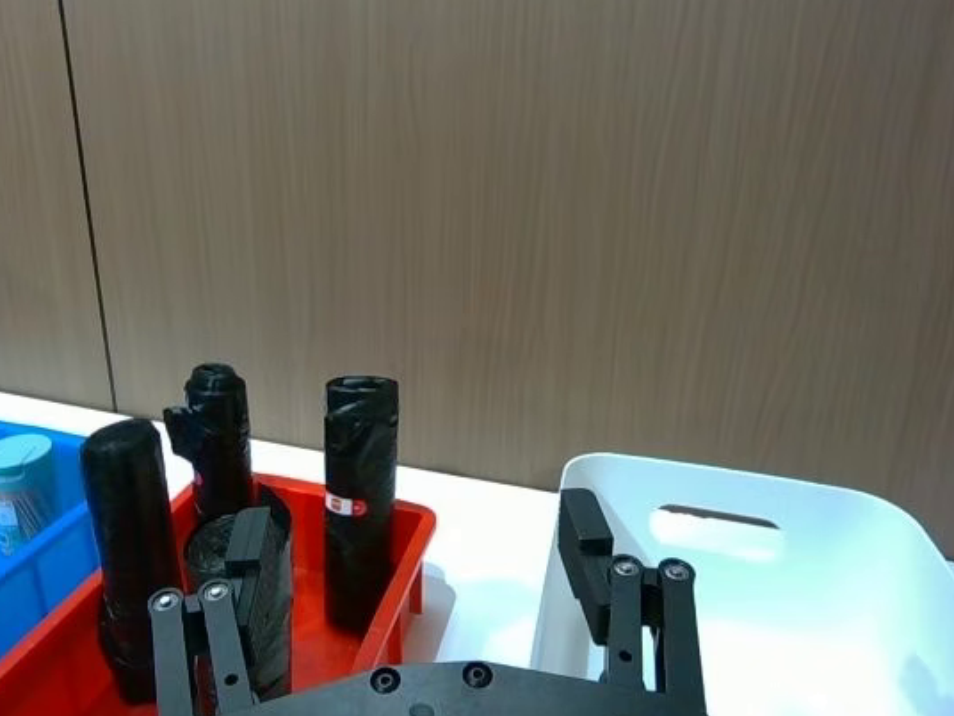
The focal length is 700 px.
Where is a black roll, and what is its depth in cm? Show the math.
Location: (362, 405)
Endpoints: (361, 376), (361, 631)
Size in the image = 631 - 376 = 255 px
Actual size ≈ 16.3 cm
Depth = focal length · actual size / size in the image = 700 · 16.3 / 255 = 44.7 cm
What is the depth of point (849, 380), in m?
0.512
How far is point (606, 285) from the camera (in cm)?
54.9
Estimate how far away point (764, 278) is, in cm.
50.9
